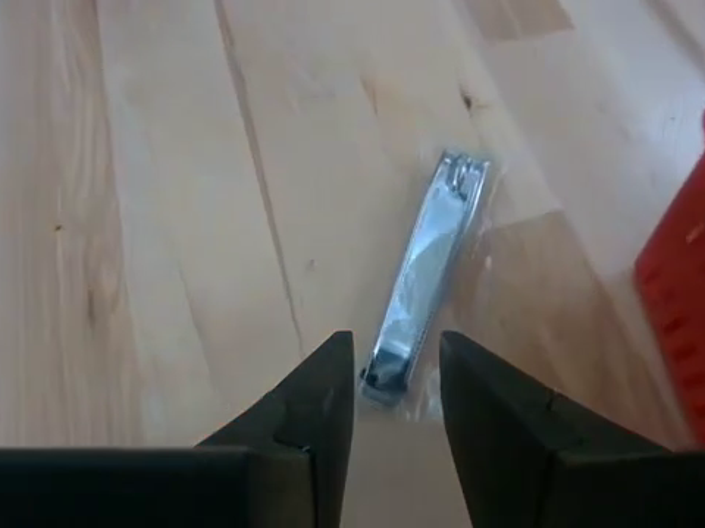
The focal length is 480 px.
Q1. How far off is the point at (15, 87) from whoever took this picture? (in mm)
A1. 167 millimeters

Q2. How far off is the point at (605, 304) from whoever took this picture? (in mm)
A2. 136 millimeters

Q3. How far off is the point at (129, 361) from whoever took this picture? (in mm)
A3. 127 millimeters

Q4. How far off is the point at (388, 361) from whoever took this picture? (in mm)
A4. 121 millimeters

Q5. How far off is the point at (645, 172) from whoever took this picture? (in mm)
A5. 156 millimeters

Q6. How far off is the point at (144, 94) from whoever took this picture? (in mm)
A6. 166 millimeters

